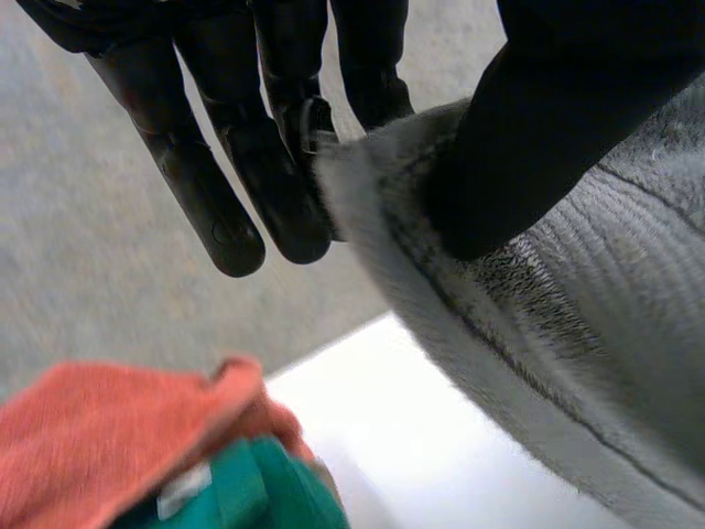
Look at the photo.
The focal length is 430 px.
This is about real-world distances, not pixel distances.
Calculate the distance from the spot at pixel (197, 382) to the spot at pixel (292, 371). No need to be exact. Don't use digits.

Fourteen inches

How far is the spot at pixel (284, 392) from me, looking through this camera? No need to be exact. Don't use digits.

Twenty-two inches

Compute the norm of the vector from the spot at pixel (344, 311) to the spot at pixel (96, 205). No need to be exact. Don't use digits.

Fourteen inches

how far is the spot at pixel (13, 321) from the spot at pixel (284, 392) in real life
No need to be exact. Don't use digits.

Thirteen inches

